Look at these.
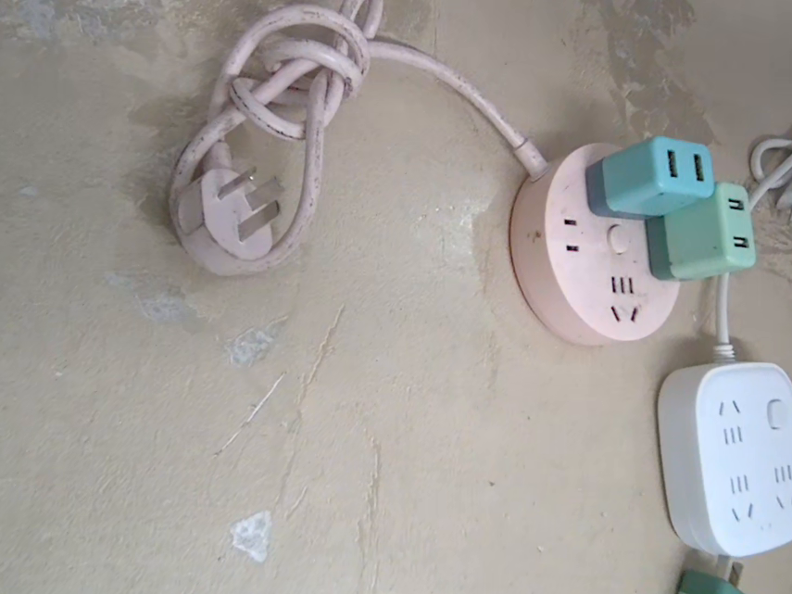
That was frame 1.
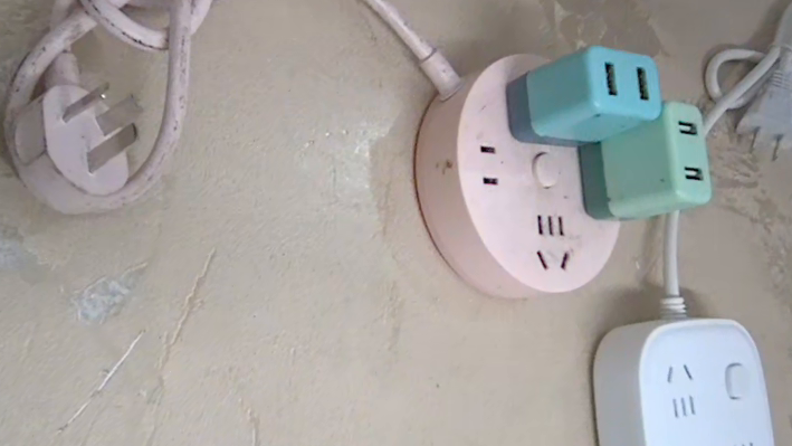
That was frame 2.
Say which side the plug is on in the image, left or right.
left
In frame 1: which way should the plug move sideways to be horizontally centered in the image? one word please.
right
